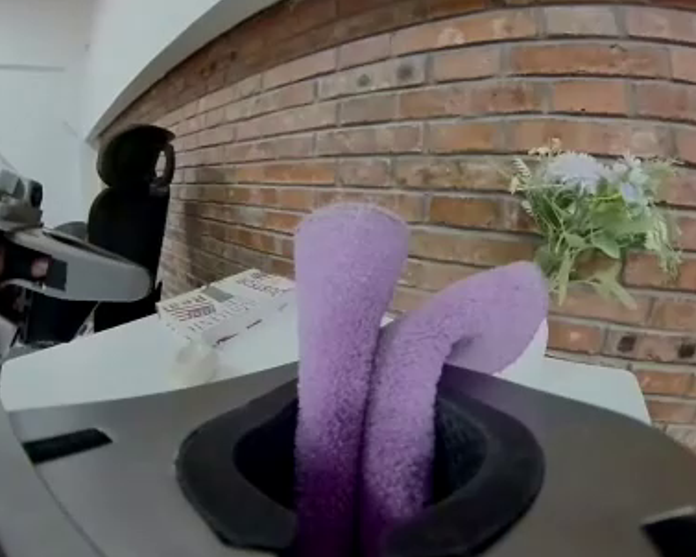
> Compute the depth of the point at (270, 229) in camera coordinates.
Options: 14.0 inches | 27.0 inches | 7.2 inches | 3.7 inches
27.0 inches
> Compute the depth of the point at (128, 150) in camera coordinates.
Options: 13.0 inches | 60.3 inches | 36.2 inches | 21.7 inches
21.7 inches
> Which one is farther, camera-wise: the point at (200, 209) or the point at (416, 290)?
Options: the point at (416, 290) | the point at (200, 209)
the point at (200, 209)
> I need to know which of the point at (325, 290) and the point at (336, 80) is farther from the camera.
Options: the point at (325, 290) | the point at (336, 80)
the point at (336, 80)
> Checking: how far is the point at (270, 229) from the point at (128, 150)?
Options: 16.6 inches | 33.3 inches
16.6 inches
